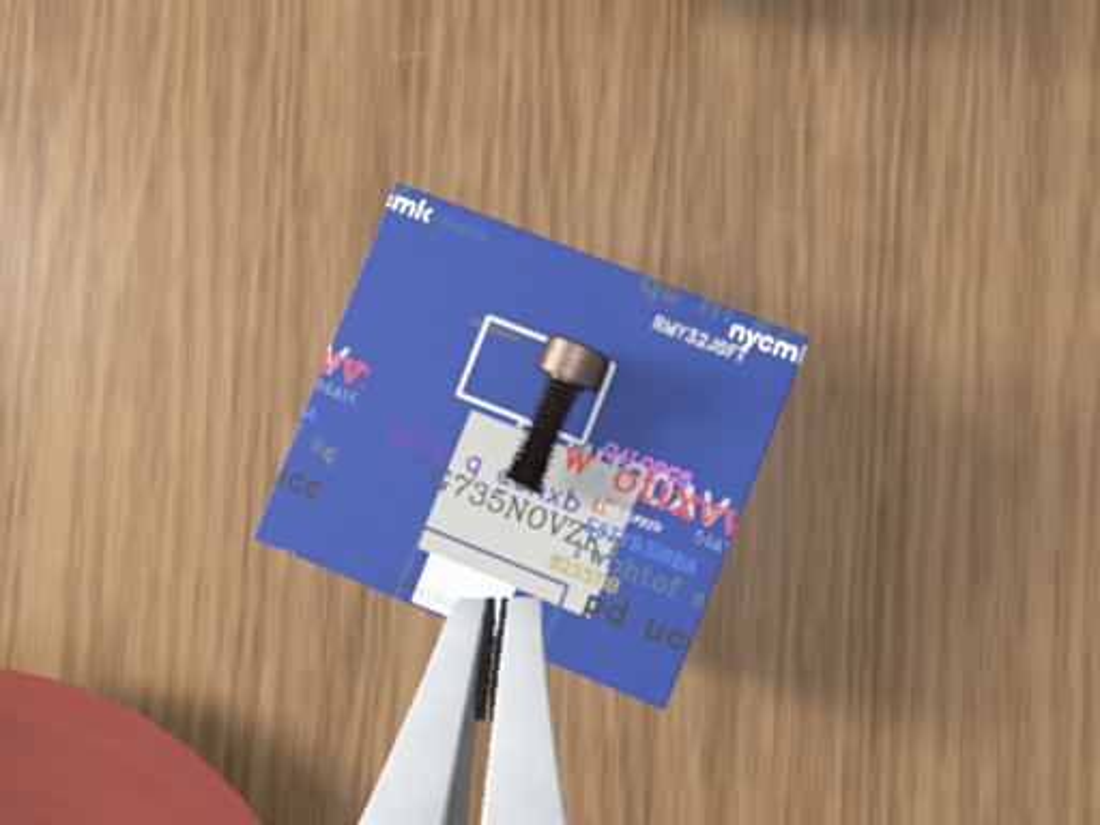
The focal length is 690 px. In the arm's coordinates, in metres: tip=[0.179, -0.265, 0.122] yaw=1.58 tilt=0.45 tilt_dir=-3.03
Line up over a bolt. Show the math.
Bolt: pixel (566, 381)
Going straight down, the gripper lands at: (528, 548)
Offset right in the picture: about 0.011 m
Offset up in the picture: about 0.046 m
Picture right, in the arm's axes = (cos(yaw), sin(yaw)) = (cos(1.58), sin(1.58)) = (-0.009, 1.000)
Picture up, in the arm's axes = (-sin(yaw), cos(yaw)) = (-1.000, -0.009)
Move = offset right * picture right + offset up * picture up = 0.011 * (-0.009, 1.000) + 0.046 * (-1.000, -0.009) = (-0.046, 0.011) m
Goal = tip + move = (0.179, -0.265) + (-0.046, 0.011) = (0.133, -0.254) m
Distance to move = sqrt((-0.046)^2 + 0.011^2) = 0.047 m
Lined up before the move (within 0.02 m)? 0.047 >= 0.02, so no
